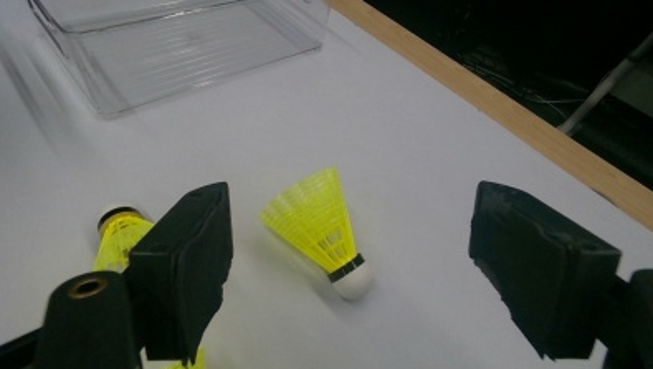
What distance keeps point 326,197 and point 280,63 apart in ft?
0.729

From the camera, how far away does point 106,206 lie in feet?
0.810

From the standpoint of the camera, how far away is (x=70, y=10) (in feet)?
1.218

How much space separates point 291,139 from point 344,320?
0.530ft

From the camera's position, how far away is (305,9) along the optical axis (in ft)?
1.170

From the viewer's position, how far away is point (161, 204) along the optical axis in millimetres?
256

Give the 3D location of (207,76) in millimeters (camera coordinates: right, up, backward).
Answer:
(-115, 104, -343)

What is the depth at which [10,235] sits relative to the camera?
0.221 metres

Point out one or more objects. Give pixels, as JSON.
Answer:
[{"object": "clear plastic bin", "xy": [177, 40]}]

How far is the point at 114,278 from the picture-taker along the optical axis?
63mm

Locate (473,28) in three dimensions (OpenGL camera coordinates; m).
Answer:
(0.723, 0.766, -1.765)

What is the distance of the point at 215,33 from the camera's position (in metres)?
0.308

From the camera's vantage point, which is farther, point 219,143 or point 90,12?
point 90,12

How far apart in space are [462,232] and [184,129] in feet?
0.808

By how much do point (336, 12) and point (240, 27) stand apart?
207 mm

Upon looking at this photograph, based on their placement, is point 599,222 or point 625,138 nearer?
point 599,222

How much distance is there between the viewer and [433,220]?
29.4 centimetres

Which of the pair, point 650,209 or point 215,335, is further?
point 650,209
